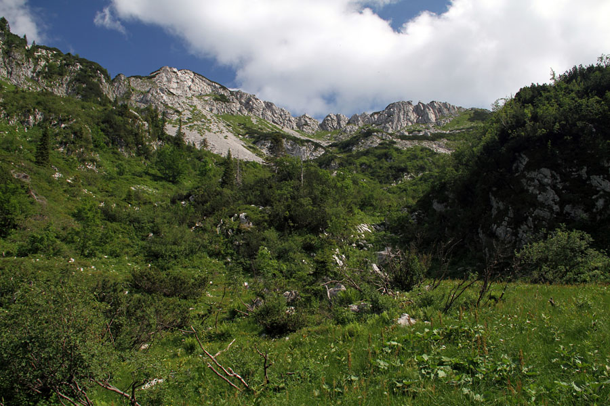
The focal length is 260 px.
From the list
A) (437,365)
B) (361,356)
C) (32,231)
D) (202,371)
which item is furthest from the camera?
(32,231)

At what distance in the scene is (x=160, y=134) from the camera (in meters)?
52.7

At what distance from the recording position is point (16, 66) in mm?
55312

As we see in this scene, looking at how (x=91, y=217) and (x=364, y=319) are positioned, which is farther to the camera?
(x=91, y=217)

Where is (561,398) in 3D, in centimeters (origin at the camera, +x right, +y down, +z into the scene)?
(263, 201, 265)

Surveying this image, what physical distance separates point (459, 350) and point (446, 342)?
378 mm

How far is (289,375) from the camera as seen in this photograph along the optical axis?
449 centimetres

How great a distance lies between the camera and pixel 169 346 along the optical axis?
8.78m

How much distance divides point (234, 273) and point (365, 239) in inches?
454

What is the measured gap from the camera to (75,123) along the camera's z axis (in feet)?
122

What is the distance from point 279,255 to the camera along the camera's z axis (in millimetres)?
18969

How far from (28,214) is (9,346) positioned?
21344mm

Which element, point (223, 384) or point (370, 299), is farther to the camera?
point (370, 299)

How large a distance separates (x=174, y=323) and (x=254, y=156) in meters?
67.8

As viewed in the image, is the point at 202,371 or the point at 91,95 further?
the point at 91,95

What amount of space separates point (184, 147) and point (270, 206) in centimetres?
3661

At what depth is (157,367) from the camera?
485 centimetres

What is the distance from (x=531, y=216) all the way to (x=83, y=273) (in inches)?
1067

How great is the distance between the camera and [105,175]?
33.5 m

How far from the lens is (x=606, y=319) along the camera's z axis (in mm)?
4535

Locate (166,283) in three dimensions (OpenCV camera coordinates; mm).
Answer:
(-7273, 4214, 13578)

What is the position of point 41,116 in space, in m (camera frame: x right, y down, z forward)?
(-37.27, -12.33, 36.62)

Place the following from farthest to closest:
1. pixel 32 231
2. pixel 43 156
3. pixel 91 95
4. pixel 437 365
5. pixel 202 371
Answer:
pixel 91 95, pixel 43 156, pixel 32 231, pixel 202 371, pixel 437 365
